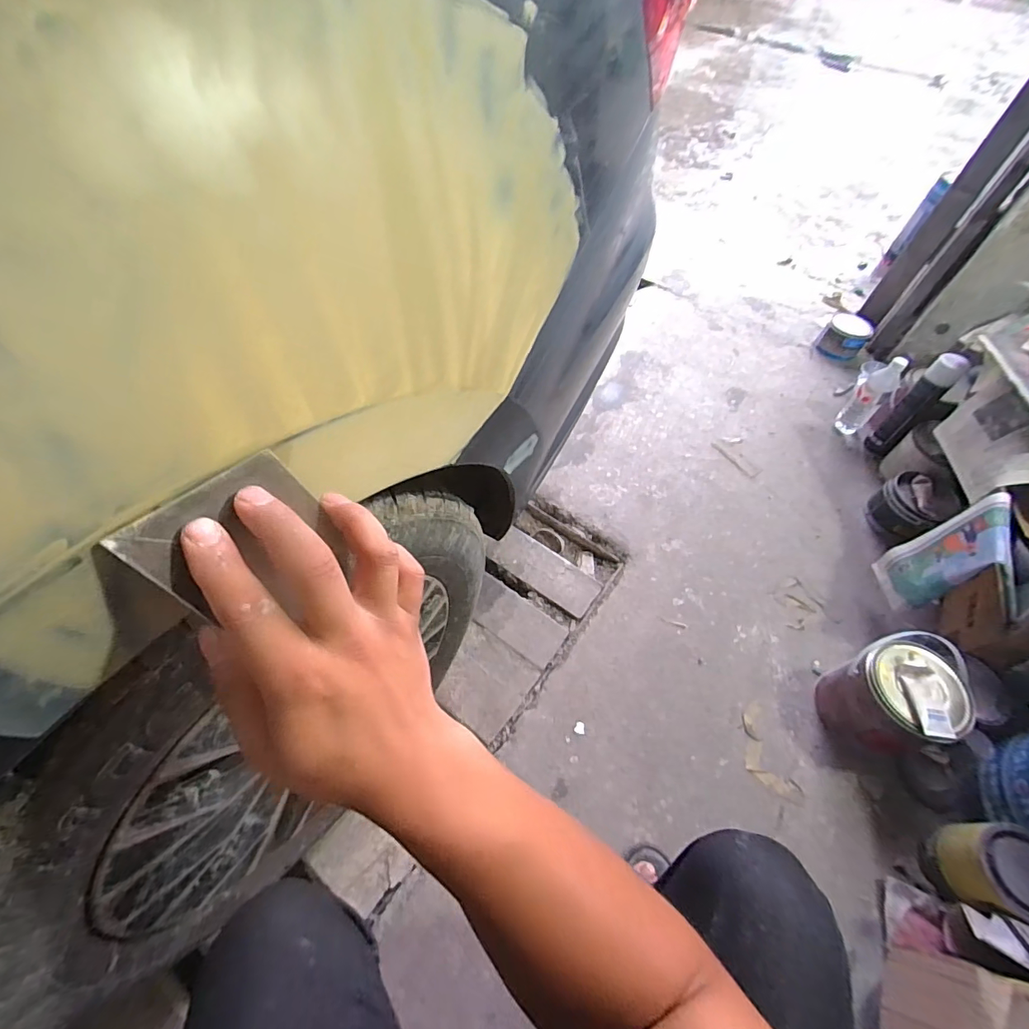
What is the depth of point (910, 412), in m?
1.119
